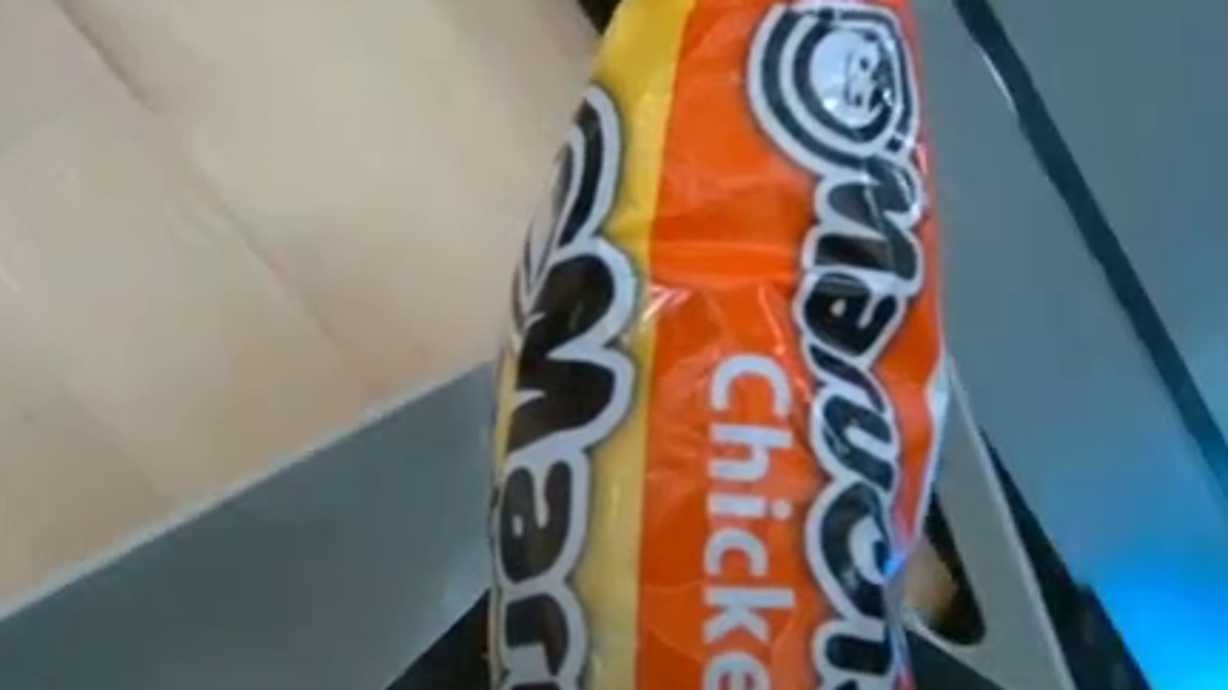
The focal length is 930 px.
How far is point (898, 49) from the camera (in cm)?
7.6
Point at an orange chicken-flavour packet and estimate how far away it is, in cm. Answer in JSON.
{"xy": [759, 514], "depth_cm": 6.6}
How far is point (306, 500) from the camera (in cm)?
19.6
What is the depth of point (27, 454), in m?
0.17
